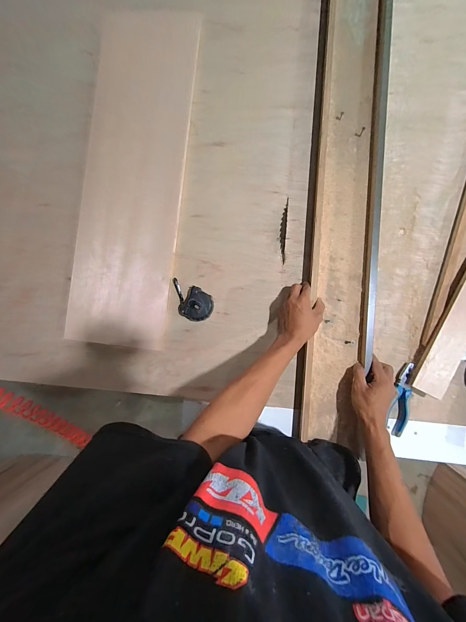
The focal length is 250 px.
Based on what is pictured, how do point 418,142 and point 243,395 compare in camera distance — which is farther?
point 418,142

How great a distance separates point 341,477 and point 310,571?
1.015 ft

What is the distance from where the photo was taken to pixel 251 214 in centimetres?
61.6

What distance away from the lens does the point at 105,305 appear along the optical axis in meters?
0.622

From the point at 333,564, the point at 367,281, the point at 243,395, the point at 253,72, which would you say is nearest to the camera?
the point at 333,564

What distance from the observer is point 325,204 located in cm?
58.3

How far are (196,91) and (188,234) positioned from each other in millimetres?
360

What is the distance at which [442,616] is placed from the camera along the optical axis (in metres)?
0.229

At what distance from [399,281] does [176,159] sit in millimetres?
608

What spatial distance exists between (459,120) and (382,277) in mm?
401

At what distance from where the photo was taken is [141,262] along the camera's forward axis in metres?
0.616

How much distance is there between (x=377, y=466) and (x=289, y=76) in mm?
867

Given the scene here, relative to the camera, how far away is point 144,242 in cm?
61.0

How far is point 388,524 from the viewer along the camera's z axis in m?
0.376

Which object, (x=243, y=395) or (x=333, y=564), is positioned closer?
(x=333, y=564)

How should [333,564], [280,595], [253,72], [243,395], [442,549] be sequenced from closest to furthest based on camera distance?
[280,595], [333,564], [243,395], [253,72], [442,549]

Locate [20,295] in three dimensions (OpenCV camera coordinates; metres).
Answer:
(-0.585, -0.043, 0.692)

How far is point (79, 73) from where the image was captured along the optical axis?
2.327ft

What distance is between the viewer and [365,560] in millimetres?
230

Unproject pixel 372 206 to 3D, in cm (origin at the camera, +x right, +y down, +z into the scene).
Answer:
(31.3, -23.3, 56.5)

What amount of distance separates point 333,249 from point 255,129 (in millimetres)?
355

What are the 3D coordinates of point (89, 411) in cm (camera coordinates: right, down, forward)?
(-88.4, 61.8, 155.2)

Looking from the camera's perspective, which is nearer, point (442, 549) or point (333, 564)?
point (333, 564)
